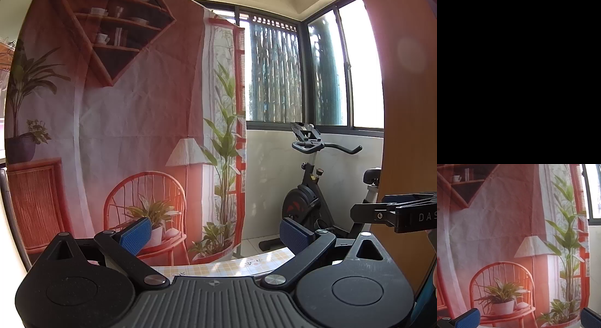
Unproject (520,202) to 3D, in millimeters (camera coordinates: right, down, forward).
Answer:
(5, -263, 905)

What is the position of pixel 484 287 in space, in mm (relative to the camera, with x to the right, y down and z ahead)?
(-202, 234, 853)

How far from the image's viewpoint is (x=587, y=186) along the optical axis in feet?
4.95

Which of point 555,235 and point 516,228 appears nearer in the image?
point 516,228

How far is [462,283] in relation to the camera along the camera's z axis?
0.81 m

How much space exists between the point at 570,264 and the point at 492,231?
58.6cm

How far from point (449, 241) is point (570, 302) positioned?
92.8 cm

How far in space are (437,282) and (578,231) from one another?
974 mm

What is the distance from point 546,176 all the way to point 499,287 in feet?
2.56

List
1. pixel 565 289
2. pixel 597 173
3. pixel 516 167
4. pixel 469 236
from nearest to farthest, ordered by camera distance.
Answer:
pixel 469 236 < pixel 516 167 < pixel 565 289 < pixel 597 173

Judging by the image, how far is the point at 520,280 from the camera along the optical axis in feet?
3.03

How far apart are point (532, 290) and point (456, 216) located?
650mm

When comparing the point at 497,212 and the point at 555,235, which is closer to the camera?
the point at 497,212

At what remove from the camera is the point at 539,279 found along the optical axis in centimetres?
97.1

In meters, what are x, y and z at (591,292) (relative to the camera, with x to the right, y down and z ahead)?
(0.769, 0.467, 1.440)

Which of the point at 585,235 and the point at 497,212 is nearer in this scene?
the point at 497,212

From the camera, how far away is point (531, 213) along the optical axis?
36.68 inches

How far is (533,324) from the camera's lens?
964 mm

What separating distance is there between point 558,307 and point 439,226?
0.95 metres

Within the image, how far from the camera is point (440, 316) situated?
75.8 cm

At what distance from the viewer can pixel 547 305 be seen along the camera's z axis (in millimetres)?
1007

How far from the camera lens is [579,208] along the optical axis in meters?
1.06

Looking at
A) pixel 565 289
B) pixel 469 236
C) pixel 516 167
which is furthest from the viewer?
pixel 565 289
